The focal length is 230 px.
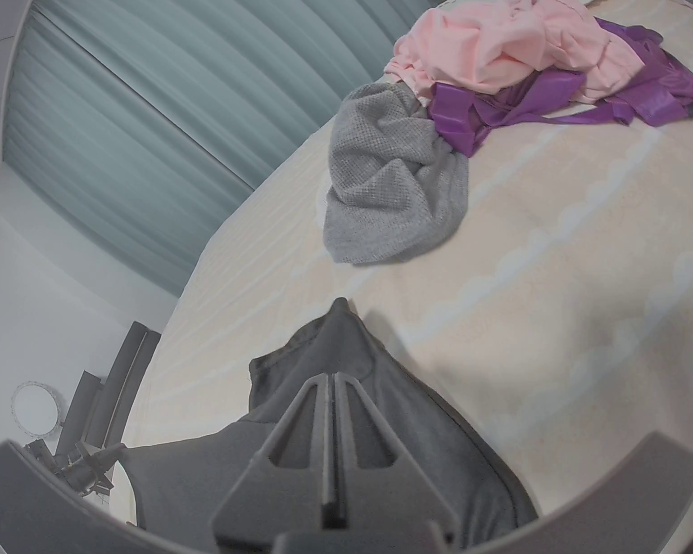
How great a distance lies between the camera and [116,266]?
167.3 cm

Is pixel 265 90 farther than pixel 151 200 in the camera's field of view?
No

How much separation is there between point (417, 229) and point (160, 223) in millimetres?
2132

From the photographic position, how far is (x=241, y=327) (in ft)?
1.06

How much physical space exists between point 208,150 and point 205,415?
1.49 m

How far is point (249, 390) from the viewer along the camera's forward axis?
0.768ft

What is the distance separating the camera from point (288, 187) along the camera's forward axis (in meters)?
0.60

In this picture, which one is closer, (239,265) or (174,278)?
(239,265)

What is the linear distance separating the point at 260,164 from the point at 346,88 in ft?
2.22

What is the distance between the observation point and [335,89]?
3.304ft

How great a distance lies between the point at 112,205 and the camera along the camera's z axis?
4.364 feet

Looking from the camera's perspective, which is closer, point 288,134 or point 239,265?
point 239,265

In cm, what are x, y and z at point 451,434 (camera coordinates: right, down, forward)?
(5.5, 8.0, 10.3)

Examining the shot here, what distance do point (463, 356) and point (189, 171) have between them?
5.719 ft

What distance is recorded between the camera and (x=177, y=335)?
0.59 metres

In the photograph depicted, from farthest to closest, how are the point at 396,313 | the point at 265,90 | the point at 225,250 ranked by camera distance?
the point at 265,90, the point at 225,250, the point at 396,313

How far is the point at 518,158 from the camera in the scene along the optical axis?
16.6 centimetres

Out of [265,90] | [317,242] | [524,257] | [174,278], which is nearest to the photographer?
[524,257]

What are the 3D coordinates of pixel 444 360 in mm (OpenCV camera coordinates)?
(60, 51, 135)

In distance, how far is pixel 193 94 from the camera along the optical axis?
3.006ft

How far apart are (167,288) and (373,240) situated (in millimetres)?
2794

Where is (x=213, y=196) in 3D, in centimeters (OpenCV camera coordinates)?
(-92.4, -55.0, 140.6)

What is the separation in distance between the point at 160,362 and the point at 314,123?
1.33 meters
